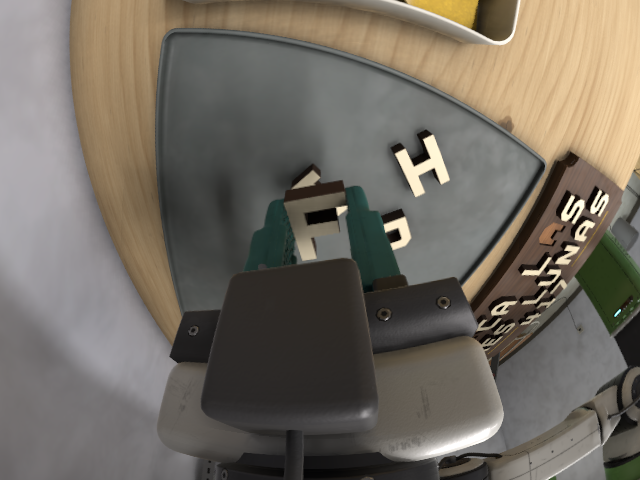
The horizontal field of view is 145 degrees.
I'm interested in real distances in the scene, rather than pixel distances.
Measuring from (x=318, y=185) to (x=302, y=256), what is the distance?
0.162ft

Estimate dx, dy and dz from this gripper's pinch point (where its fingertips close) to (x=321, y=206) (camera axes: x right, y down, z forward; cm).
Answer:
(0.2, -0.1, -1.2)

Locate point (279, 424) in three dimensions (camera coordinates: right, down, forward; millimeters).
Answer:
(-7, 30, 33)

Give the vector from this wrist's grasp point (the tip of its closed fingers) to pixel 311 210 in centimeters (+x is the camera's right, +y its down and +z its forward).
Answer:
(-0.4, 0.1, -1.0)

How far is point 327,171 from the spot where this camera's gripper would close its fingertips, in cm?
7.0

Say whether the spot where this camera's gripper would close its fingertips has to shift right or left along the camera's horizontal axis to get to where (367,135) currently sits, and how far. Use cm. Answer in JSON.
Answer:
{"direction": "right", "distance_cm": 3.9}

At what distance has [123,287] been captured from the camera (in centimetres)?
29.7

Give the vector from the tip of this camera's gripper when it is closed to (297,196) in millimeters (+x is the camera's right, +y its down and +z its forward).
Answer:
(-12, -7, -12)

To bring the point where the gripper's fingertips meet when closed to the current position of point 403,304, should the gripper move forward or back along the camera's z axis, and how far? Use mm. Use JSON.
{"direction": "back", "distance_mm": 89}

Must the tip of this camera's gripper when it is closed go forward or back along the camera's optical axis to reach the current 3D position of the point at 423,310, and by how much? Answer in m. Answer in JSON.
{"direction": "back", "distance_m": 0.092}

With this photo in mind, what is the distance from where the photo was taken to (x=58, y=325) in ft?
0.518

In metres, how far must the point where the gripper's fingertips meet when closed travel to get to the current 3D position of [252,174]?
0.091

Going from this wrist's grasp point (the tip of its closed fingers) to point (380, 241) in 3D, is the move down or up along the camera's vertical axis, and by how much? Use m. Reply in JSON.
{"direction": "down", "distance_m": 0.019}

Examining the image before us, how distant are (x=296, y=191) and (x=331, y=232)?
3.3 centimetres

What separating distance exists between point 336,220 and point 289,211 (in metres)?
0.029

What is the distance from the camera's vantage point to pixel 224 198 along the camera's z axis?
22.8 centimetres

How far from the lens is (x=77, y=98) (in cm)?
14.4

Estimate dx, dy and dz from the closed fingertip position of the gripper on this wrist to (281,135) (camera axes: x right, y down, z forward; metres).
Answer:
(-0.030, -0.067, 0.034)

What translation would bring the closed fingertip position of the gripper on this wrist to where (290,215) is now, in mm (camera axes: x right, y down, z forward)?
(-17, 3, -9)

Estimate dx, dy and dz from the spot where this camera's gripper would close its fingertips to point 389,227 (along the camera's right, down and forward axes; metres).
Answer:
(0.067, 0.006, 0.076)
